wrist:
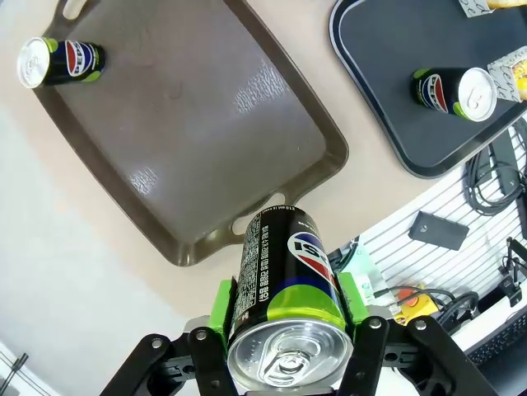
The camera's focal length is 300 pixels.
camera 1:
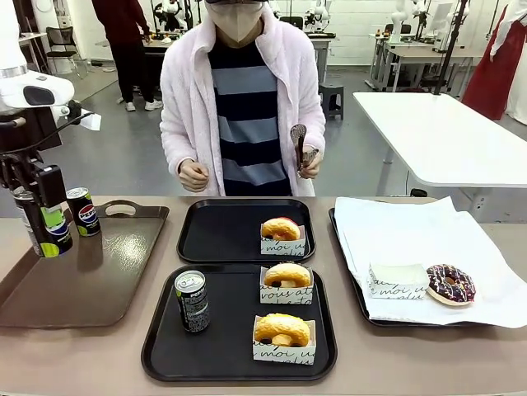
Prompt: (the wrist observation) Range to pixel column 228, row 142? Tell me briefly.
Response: Pixel column 228, row 142 sits 14.1 in from the camera.

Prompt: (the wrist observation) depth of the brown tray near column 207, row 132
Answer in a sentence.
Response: From where the picture was taken, the brown tray near column 207, row 132 is about 13.8 in away.

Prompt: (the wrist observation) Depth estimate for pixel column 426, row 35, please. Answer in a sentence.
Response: The estimated depth of pixel column 426, row 35 from the camera is 11.6 in.

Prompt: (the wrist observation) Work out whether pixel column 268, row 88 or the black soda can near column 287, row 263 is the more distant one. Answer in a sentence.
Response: Of the pair pixel column 268, row 88 and the black soda can near column 287, row 263, the one farther out is pixel column 268, row 88.

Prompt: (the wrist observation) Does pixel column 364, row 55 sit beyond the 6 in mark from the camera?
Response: Yes.

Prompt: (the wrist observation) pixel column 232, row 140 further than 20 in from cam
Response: No.

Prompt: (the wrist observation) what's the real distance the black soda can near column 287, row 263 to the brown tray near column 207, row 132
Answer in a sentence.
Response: The brown tray near column 207, row 132 lies at a distance from the black soda can near column 287, row 263 of about 10.6 in.

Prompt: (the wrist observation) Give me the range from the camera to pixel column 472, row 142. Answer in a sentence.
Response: Relative to the camera, pixel column 472, row 142 sits at a depth of 13.9 in.

